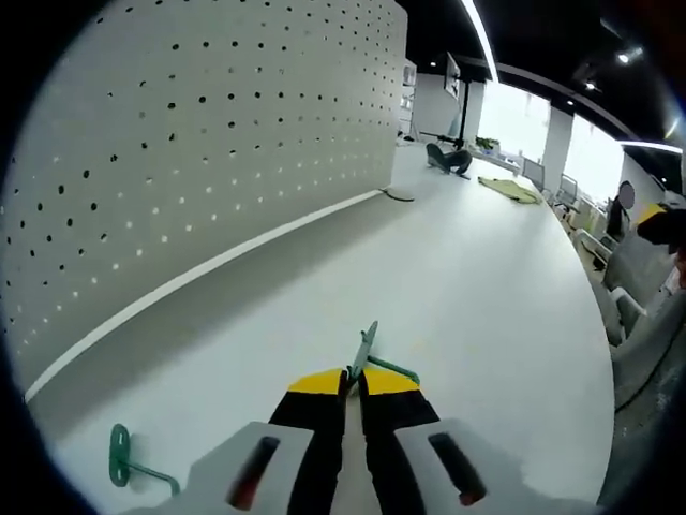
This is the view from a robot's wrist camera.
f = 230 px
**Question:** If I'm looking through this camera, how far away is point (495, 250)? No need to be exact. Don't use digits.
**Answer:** Two hundred fifty-nine millimetres.

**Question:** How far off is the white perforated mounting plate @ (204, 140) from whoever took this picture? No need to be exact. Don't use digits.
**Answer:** One hundred thirty-three millimetres.

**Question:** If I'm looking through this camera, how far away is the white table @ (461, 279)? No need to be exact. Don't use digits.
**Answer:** Two hundred five millimetres.

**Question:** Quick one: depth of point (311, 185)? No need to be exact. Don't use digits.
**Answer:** Two hundred fifty-four millimetres.

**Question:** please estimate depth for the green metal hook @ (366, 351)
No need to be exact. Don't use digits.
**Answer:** One hundred twenty-five millimetres.

